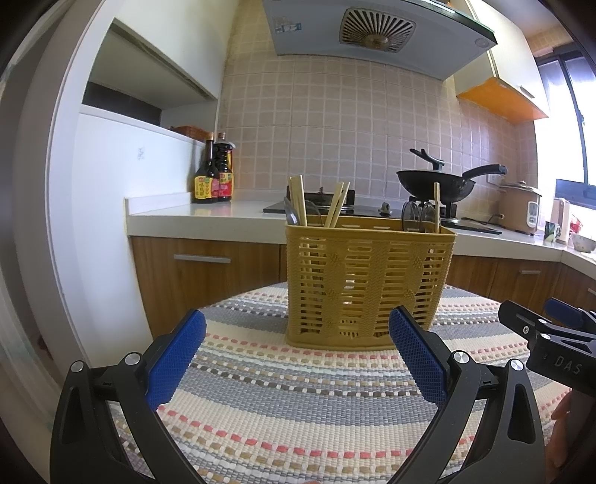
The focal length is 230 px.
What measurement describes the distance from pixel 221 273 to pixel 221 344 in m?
0.252

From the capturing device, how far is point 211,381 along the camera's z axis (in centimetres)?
19.5

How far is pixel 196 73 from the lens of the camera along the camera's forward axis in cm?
64.4

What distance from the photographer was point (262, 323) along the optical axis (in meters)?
0.303

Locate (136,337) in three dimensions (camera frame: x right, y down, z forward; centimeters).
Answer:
(-45.5, 25.4, 49.1)

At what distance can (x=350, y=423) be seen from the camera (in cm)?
15.2

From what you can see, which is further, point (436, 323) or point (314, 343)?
point (436, 323)

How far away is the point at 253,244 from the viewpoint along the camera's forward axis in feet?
1.520

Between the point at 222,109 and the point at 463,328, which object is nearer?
the point at 463,328

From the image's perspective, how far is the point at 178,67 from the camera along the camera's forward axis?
52.7cm

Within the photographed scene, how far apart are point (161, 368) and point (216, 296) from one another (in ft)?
1.533

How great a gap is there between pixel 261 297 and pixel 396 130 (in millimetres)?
997

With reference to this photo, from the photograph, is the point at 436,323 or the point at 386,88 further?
the point at 386,88

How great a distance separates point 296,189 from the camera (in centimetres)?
26.9

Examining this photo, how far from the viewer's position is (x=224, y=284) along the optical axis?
49.4 cm

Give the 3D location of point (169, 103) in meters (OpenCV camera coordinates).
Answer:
(-0.633, -0.710, 0.833)

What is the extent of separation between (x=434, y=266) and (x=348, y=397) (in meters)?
0.161

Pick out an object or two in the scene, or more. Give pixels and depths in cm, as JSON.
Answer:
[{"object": "single chopstick", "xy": [437, 207], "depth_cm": 24.2}, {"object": "striped cloth", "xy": [298, 409], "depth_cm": 17.0}, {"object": "basket", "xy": [367, 282], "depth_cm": 22.5}]
